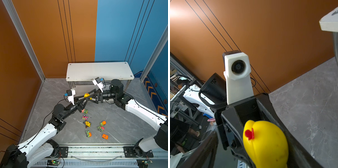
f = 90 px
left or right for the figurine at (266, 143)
right

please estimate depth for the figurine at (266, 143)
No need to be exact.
approx. 0.07 meters

